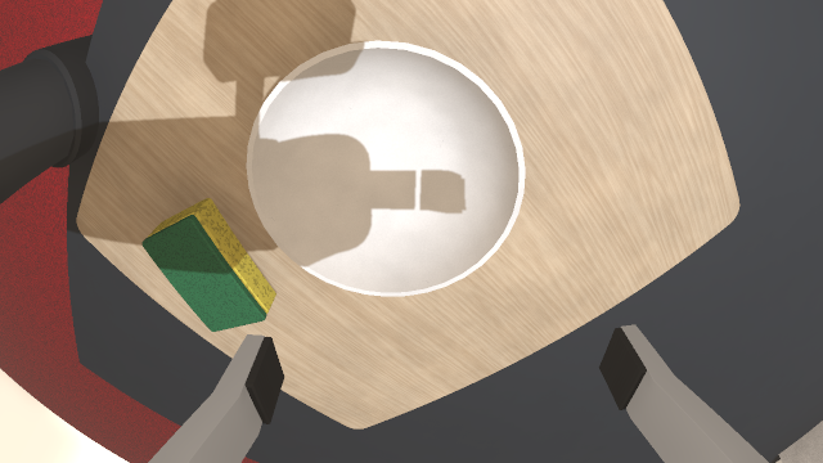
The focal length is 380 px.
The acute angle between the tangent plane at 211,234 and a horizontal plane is 88 degrees.
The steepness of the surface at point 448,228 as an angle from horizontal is 40 degrees.
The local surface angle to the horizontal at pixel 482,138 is 45 degrees.
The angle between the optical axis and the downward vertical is 33 degrees.
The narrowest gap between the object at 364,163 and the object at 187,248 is 49 mm.
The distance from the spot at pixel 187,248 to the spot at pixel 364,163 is 124 mm.
